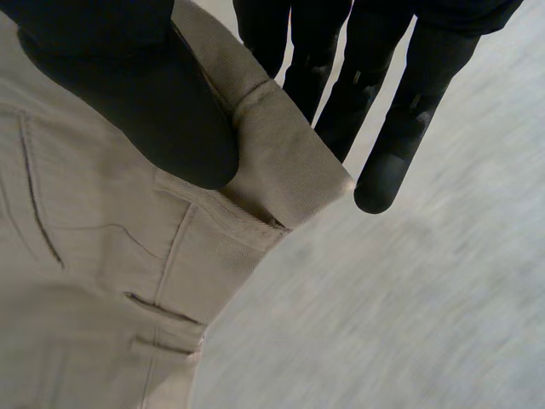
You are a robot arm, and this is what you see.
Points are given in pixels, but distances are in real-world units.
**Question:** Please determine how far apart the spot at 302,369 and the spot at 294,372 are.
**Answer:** 1.3 centimeters

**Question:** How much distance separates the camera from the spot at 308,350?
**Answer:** 46.2 centimeters

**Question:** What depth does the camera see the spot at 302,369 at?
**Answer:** 46.0 centimeters

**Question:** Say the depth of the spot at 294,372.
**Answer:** 46.0 centimeters

